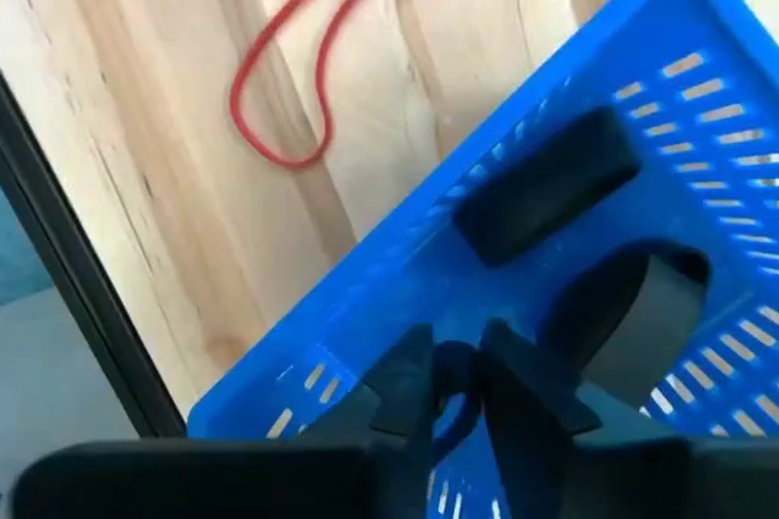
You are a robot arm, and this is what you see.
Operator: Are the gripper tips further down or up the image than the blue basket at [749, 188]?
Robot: down
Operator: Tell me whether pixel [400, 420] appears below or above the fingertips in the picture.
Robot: below
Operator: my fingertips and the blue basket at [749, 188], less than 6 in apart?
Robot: yep
